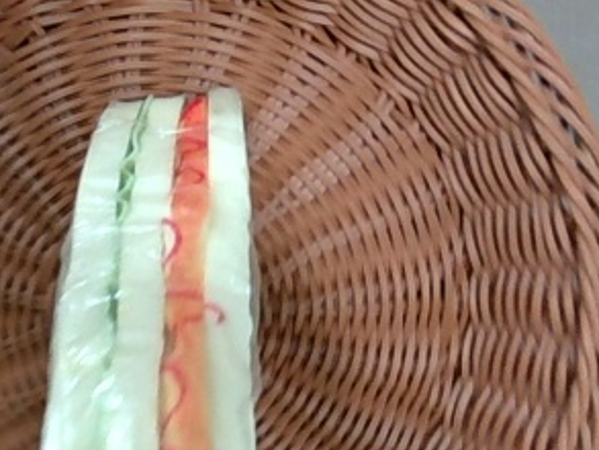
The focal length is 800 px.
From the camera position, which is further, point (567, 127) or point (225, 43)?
point (225, 43)

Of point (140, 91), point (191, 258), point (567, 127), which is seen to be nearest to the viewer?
point (191, 258)

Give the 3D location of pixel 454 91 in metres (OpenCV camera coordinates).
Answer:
(0.048, -0.042, 0.254)

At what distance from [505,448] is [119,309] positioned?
0.145 metres

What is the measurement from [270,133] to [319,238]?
4.0 centimetres

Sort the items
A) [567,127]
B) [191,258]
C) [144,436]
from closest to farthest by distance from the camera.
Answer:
[144,436], [191,258], [567,127]

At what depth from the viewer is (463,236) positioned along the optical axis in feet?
0.928

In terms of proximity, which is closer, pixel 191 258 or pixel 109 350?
pixel 109 350

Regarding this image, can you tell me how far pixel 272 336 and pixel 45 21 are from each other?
0.439 ft

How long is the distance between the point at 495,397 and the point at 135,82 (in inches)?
6.41

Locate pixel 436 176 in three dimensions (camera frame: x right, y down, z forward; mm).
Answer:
(47, -17, 281)

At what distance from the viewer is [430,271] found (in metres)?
0.284

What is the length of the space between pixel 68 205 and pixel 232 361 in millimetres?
108

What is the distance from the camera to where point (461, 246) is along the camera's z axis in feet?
0.929

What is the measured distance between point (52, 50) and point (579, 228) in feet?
0.585

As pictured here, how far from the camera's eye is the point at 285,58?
0.883 ft

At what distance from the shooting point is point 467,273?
28.5 centimetres

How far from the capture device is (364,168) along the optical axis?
0.276 m

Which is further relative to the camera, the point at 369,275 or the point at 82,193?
the point at 369,275

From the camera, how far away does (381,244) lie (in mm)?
279

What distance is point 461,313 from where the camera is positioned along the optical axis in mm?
287

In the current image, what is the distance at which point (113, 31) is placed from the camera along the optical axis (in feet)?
0.865

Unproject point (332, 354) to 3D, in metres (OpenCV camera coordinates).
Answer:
(0.011, 0.046, 0.284)
